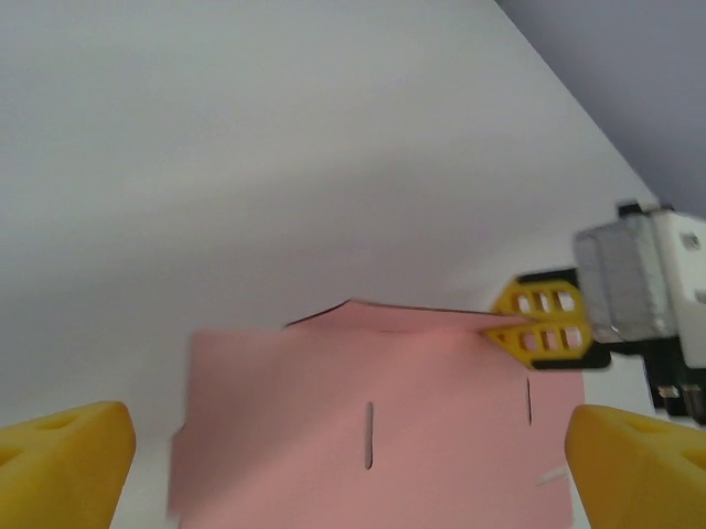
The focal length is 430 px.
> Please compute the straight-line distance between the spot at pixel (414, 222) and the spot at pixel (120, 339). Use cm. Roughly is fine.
approximately 26 centimeters
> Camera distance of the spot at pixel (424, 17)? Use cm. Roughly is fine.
approximately 61 centimeters
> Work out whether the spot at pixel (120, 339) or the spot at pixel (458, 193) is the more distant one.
the spot at pixel (458, 193)
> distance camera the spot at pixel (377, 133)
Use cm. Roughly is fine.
approximately 45 centimeters
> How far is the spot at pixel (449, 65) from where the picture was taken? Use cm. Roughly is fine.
approximately 57 centimeters
